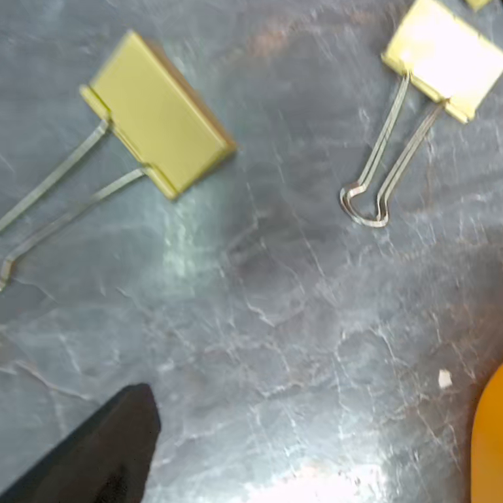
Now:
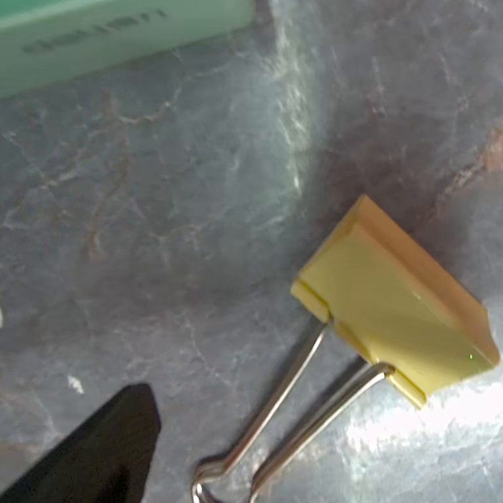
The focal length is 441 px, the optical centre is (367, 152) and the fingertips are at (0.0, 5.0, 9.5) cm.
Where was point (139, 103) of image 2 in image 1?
out of view
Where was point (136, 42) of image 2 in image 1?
out of view
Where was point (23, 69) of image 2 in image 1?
out of view
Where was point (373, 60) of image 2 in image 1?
out of view
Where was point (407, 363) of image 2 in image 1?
[165, 160]
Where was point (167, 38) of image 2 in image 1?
out of view
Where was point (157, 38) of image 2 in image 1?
out of view
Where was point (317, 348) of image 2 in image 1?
[94, 147]
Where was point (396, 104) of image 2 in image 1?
out of view
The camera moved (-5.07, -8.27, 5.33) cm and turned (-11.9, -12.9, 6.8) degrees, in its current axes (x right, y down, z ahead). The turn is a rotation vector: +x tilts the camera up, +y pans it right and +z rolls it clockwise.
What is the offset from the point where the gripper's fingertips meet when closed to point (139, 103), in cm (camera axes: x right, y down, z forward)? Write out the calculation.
Same point in image 1: out of view, so can't triangulate
Estimated depth ≈ 12.8 cm
Right of the camera = (x - centre x) · depth / focal length = (139 - 367) · 12.8 / 441 = -6.6 cm
Down from the camera = (y - centre y) · depth / focal length = (103 - 152) · 12.8 / 441 = -1.4 cm
Offset = (right, down, depth) - fingertips = (-6.6, -1.4, 12.8) - (0.0, 5.0, 9.5) = (-6.6, -6.4, 3.3) cm
If I closed now, would that point be between the fingertips? no
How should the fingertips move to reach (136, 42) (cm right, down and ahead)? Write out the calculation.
Same point in image 1: out of view, so can't triangulate
Estimated depth ≈ 11.3 cm
Right of the camera ≈ -5.9 cm
Down from the camera ≈ -2.6 cm
Offset = (right, down, depth) - fingertips = (-5.9, -2.6, 11.3) - (0.0, 5.0, 9.5) = (-5.9, -7.6, 1.8) cm
If I closed now, would that point be between the fingertips? no
